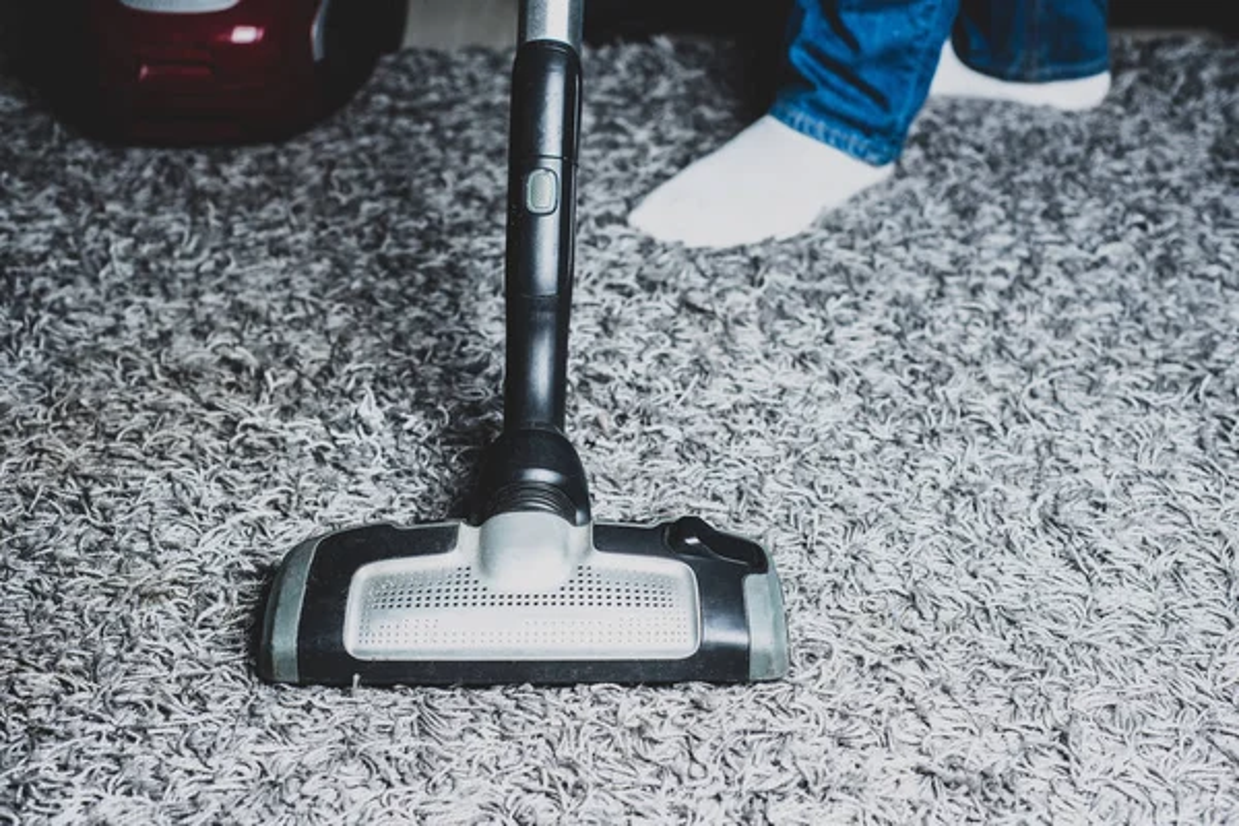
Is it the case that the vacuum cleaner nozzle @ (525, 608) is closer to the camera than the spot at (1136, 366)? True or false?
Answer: true
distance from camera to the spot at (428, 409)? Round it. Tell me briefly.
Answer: The camera is 5 ft from the spot at (428, 409).
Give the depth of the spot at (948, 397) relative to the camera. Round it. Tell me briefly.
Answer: Estimated at 5 ft.
